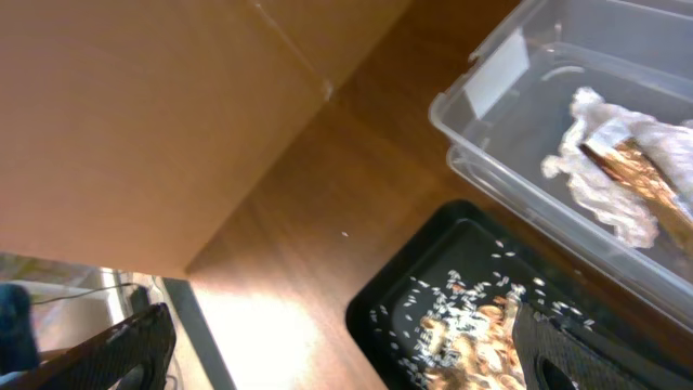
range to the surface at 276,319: 47.5 centimetres
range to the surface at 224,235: 58.8 centimetres
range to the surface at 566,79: 39.2 centimetres
